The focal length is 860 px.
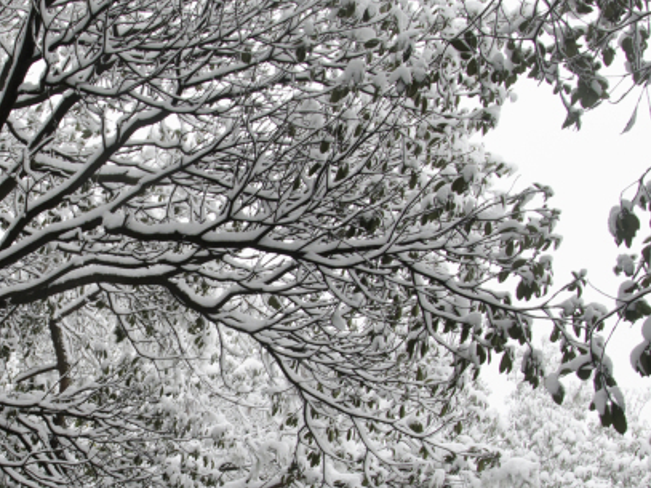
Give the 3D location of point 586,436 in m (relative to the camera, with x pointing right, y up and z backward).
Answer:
(6.58, -5.08, -24.22)

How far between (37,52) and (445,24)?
2.97 metres

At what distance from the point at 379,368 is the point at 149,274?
6.90 ft

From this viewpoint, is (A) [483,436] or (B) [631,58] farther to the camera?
(A) [483,436]

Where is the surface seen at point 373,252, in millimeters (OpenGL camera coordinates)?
(261, -57, -5402)

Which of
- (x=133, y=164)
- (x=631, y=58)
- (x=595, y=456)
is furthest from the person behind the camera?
(x=595, y=456)

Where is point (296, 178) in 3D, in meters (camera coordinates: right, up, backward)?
(-0.19, 0.39, -5.36)

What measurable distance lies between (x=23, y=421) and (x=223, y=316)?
2483mm

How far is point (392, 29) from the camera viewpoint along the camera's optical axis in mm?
6123

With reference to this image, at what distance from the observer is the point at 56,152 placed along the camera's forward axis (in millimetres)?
7233

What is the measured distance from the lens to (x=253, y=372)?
1307 cm

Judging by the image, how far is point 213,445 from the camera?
30.7 feet

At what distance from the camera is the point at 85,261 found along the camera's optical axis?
614 cm

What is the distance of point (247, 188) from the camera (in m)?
5.61

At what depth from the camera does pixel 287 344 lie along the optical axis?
6.42 meters

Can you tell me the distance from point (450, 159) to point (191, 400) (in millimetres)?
5773

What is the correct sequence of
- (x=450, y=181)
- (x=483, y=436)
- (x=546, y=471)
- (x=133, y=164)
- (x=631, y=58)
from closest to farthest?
(x=631, y=58), (x=450, y=181), (x=133, y=164), (x=483, y=436), (x=546, y=471)

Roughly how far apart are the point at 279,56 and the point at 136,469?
3844mm

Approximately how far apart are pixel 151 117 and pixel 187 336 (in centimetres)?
564

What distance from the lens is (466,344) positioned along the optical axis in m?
5.62

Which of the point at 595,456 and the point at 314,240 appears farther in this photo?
the point at 595,456

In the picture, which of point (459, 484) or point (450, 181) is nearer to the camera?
point (450, 181)

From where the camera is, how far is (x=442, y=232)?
18.0 feet
